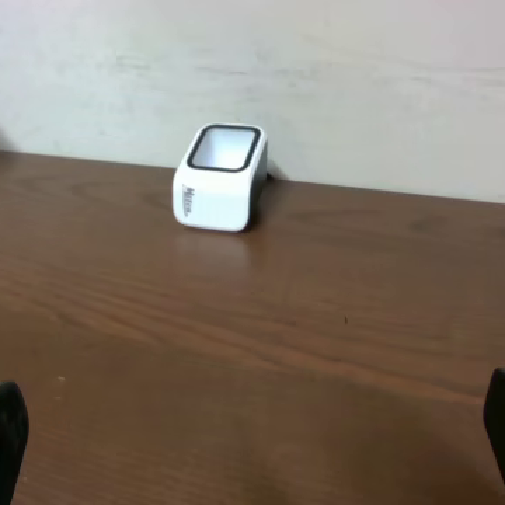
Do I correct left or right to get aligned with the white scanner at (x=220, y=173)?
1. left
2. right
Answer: 1
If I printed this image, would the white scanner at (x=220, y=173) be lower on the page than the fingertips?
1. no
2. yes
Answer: 1
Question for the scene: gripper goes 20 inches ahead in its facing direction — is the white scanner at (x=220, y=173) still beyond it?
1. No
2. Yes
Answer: 1
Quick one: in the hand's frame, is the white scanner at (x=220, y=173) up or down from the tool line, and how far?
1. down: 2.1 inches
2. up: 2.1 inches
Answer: 1
